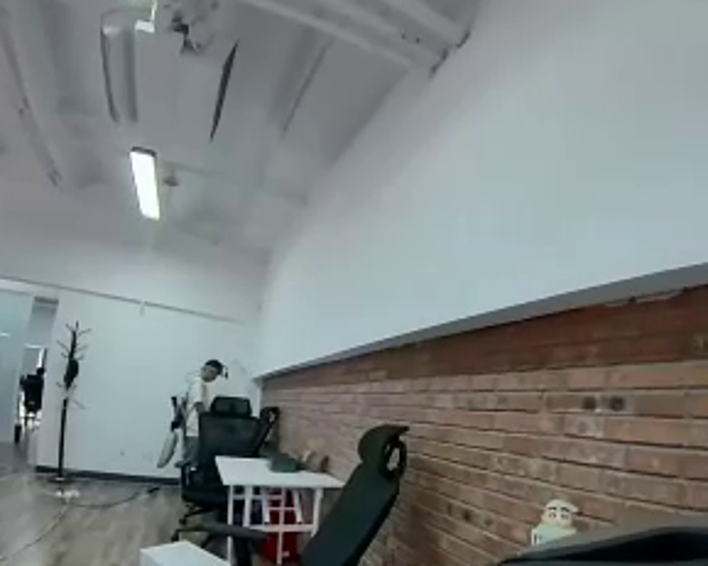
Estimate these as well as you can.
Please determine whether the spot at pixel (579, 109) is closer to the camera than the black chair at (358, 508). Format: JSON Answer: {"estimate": true}
